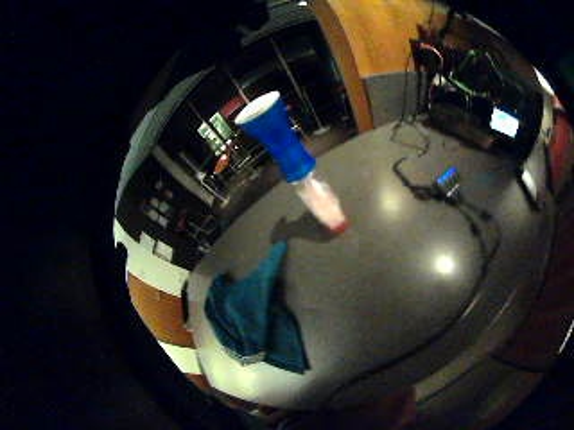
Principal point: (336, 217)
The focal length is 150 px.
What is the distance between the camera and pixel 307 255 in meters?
0.306

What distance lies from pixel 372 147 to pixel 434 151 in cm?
18.8

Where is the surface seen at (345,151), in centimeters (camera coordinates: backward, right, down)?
(-43.8, 2.8, -20.8)

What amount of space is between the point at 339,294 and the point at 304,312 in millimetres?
84

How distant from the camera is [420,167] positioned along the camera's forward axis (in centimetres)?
31.6

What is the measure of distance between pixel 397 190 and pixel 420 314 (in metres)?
0.255

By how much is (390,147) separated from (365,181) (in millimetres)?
149

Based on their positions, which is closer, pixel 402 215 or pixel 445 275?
pixel 445 275

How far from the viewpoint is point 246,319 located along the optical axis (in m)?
0.238

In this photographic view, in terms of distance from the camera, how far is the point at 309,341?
0.688ft

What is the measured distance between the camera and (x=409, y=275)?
220mm

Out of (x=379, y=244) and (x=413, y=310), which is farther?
(x=379, y=244)

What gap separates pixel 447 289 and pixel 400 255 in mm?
110

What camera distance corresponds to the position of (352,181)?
1.199ft

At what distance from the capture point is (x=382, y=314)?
203mm

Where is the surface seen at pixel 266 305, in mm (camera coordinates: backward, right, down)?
(-244, -144, 183)

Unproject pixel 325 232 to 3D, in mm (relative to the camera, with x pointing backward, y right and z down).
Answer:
(-319, -24, 33)

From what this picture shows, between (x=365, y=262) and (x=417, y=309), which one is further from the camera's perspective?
(x=365, y=262)

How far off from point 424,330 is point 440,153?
1.378 ft

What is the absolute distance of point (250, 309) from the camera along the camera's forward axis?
25.3 centimetres

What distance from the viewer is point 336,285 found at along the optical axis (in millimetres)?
254
